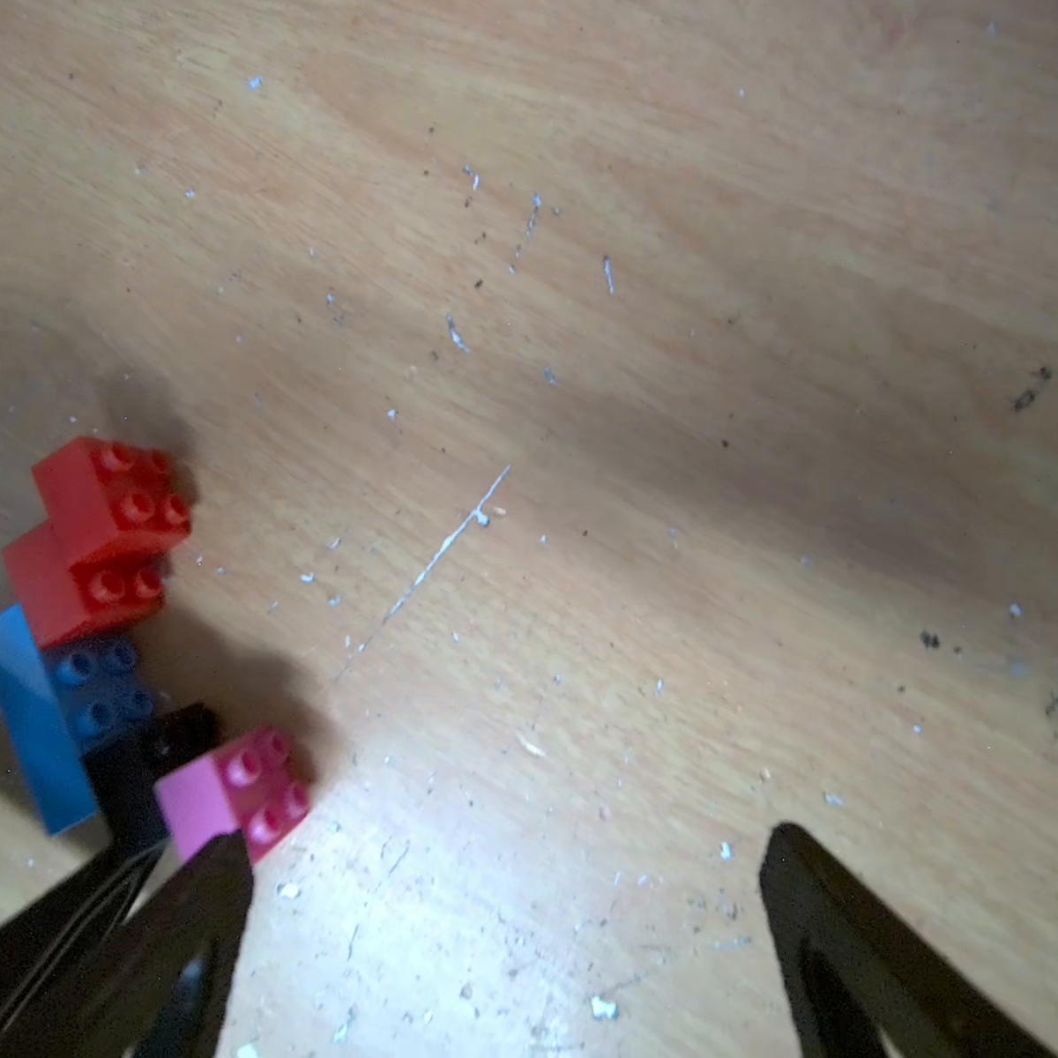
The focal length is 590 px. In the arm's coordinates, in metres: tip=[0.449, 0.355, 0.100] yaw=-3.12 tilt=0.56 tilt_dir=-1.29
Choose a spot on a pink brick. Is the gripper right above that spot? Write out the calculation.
Pink brick: pixel (234, 790)
Where the gripper would land: (536, 724)
Gap right in the picture ~ -0.082 m
Gap up in the picture ~ -0.014 m
Picture right, in the arm's axes = (cos(yaw), sin(yaw)) = (cos(-3.12), sin(-3.12)) = (-1.000, -0.022)
Picture up, in the arm's axes = (-sin(yaw), cos(yaw)) = (0.022, -1.000)
Move = gap right * picture right + gap up * picture up = -0.082 * (-1.000, -0.022) + (-0.014) * (0.022, -1.000) = (0.082, 0.016) m
New position = tip + move = (0.449, 0.355) + (0.082, 0.016) = (0.531, 0.371) m
Distance to move = sqrt(0.082**2 + 0.016**2) = 0.084 m
Lined up (within 0.02 m)? 0.084 >= 0.02, so no
